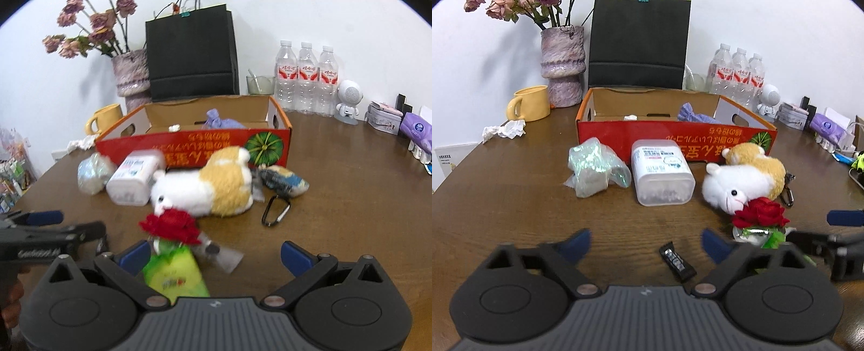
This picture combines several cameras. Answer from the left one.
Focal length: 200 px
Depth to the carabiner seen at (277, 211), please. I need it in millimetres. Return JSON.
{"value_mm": 237}
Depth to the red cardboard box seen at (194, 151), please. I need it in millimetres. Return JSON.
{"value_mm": 295}
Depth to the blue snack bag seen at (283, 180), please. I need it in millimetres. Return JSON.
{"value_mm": 243}
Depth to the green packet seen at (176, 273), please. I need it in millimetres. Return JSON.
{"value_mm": 162}
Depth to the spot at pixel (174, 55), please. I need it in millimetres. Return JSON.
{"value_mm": 452}
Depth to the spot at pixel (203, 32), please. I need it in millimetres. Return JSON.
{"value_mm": 393}
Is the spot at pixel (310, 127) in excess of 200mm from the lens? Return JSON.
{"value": true}
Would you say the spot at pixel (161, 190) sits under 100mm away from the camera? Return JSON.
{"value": false}
